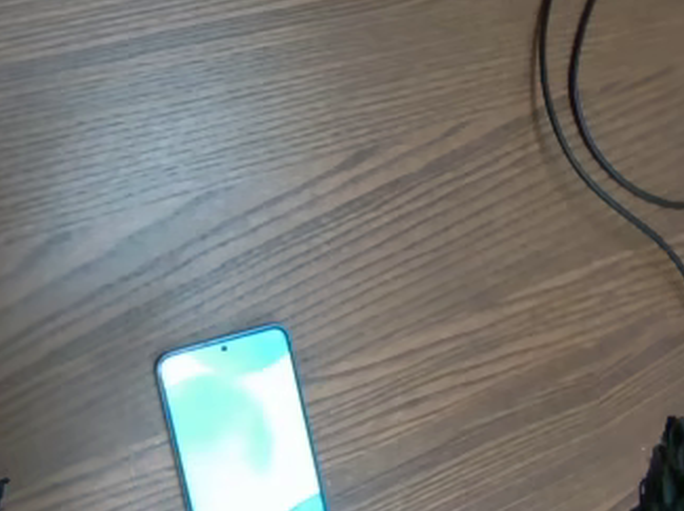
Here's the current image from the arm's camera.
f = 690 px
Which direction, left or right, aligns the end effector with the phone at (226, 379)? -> left
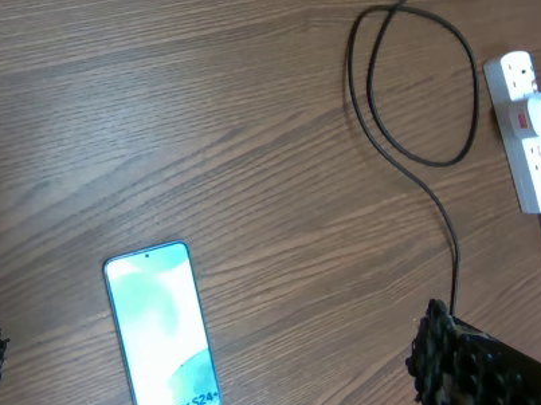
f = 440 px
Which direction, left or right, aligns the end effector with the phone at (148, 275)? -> left
